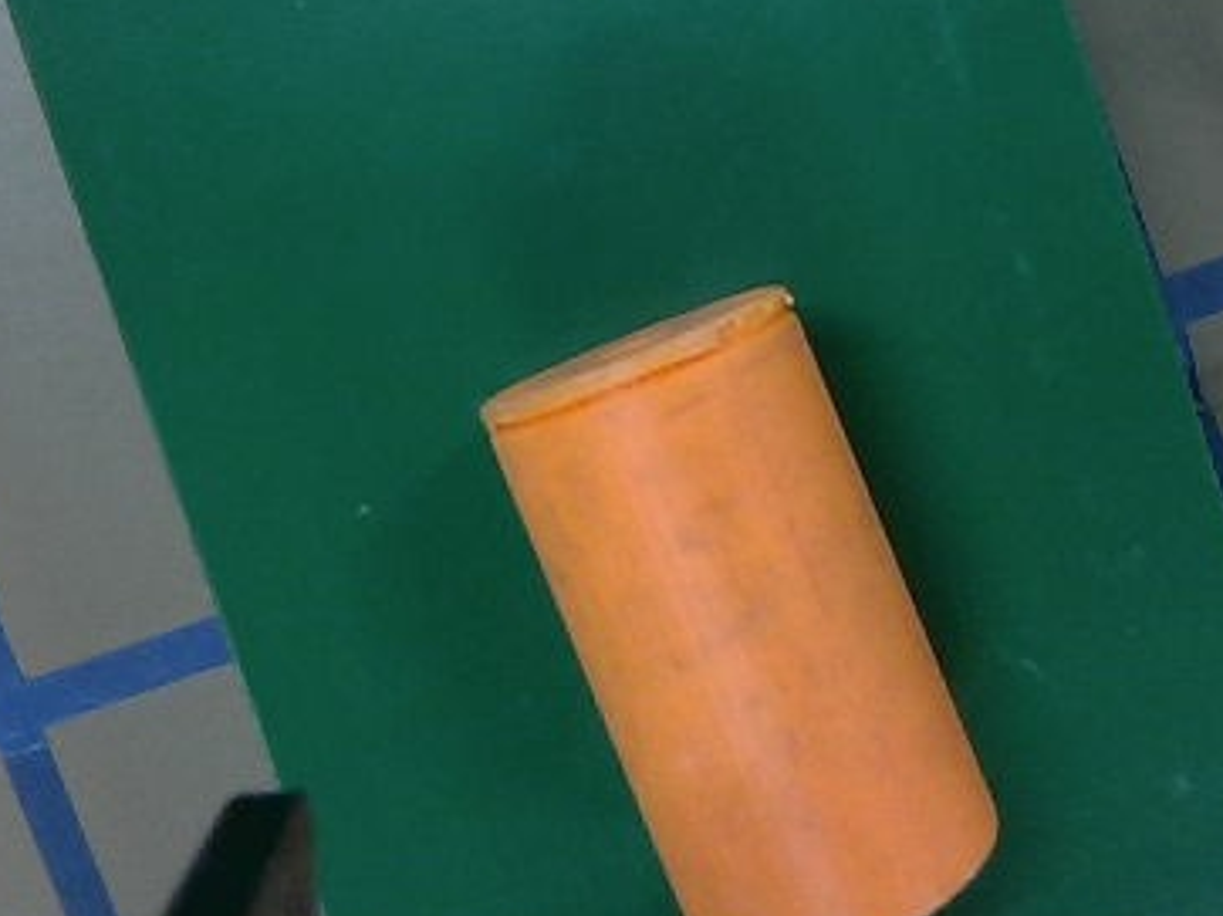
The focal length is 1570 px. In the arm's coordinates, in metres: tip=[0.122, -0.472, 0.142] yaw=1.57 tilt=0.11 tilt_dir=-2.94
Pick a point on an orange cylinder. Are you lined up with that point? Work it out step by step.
Orange cylinder: pixel (694, 498)
Spot straight below the gripper: (768, 712)
Gap right in the picture ≈ -0.008 m
Gap up in the picture ≈ 0.027 m
Picture right, in the arm's axes = (cos(yaw), sin(yaw)) = (cos(1.57), sin(1.57)) = (0.001, 1.000)
Picture up, in the arm's axes = (-sin(yaw), cos(yaw)) = (-1.000, 0.001)
Move = gap right × picture right + gap up × picture up = -0.008 × (0.001, 1.000) + 0.027 × (-1.000, 0.001) = (-0.027, -0.008) m
Goal = tip + move = (0.122, -0.472) + (-0.027, -0.008) = (0.095, -0.480) m
Distance to move = √((-0.027)² + (-0.008)²) = 0.028 m
Lined up (within 0.02 m)? 0.028 ≥ 0.02, so no
